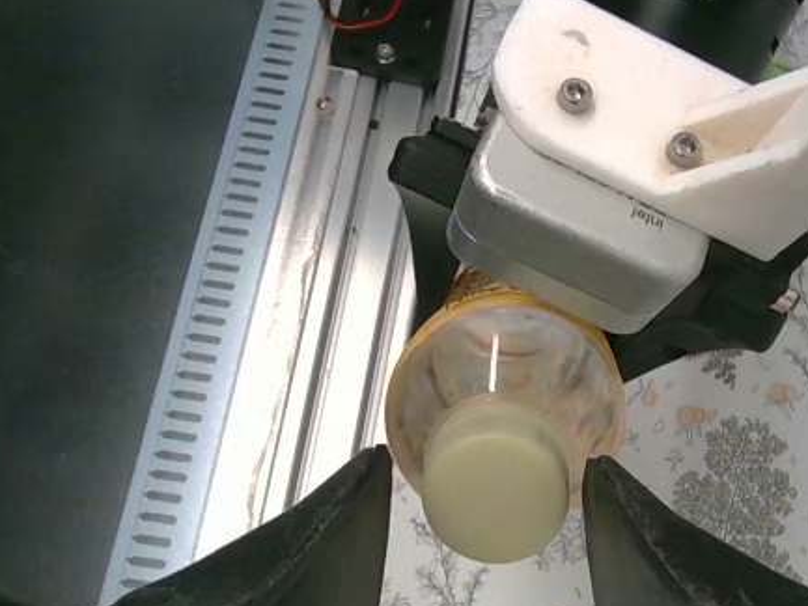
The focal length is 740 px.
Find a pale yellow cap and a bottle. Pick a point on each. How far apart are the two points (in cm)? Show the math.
Pale yellow cap: at (497, 472), depth ≈ 14.7 cm
Bottle: at (504, 388), depth ≈ 16.9 cm
Gap across the image ≈ 1.6 cm
Depth gap = 16.9 - 14.7 = 2.2 cm
Total distance = √(gap across the image² + depth gap²) = √(1.6² + 2.2²) = 2.7 cm
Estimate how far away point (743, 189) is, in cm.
10.9
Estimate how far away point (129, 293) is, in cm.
40.8
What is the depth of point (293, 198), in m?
0.44
